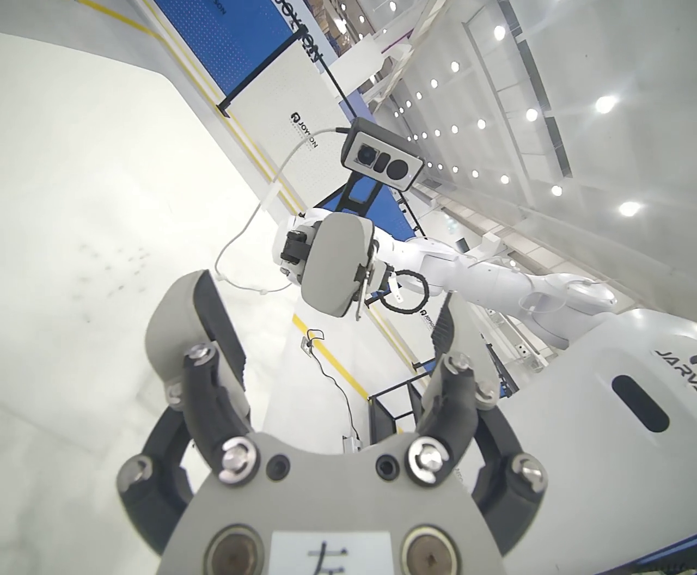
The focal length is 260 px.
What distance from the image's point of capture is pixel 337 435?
1.842 meters

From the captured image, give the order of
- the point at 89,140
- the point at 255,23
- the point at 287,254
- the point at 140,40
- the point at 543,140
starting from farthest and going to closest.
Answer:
the point at 543,140 → the point at 255,23 → the point at 140,40 → the point at 89,140 → the point at 287,254

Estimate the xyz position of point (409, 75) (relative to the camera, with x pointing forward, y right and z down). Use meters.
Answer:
(7.617, 2.159, -6.456)

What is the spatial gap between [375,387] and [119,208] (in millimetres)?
2869

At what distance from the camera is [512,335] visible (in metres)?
5.242

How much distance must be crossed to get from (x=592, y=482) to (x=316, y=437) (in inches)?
63.57

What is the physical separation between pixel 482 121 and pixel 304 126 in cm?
614.0

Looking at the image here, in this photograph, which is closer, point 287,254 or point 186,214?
point 287,254

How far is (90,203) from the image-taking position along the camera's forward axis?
28.1 cm

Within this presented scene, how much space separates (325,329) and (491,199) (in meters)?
7.438

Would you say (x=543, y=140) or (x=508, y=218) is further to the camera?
(x=508, y=218)

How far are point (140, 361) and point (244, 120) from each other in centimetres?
319.0

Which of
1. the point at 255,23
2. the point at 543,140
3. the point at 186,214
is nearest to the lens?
the point at 186,214

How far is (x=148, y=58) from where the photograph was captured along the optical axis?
181.8cm

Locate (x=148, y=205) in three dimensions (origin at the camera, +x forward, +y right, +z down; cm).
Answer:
(36.0, -27.1, -11.7)

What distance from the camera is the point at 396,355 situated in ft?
14.268

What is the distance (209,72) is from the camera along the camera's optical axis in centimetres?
247.3

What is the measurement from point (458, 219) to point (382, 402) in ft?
21.303

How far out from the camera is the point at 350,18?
21.259ft

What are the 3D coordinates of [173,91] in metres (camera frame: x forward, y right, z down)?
(0.574, -0.385, -0.457)

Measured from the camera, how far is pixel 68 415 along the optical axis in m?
0.187

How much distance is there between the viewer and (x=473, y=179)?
7.751m
